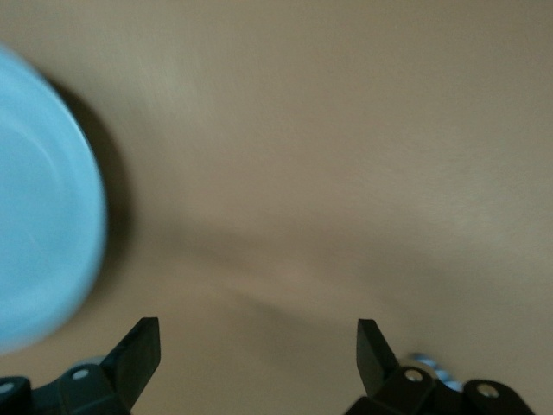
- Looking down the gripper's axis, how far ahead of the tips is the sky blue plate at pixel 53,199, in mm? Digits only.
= 65
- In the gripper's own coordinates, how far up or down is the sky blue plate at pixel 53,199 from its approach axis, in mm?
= 65 up
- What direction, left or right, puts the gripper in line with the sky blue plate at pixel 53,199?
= left
